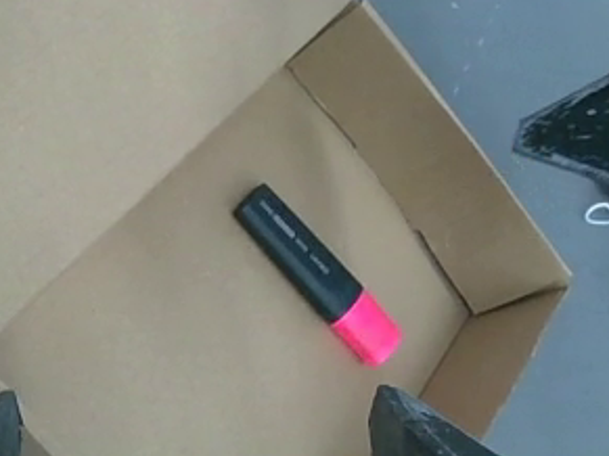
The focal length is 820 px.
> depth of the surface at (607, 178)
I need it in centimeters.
29 centimeters, roughly.
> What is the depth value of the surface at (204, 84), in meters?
I'd estimate 0.32 meters.
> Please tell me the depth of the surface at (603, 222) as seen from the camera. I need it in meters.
The depth is 0.59 meters.
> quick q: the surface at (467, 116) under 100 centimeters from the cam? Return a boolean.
true
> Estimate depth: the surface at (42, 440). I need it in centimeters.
25 centimeters from the camera.
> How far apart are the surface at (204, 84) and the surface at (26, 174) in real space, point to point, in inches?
Close to 4 inches.
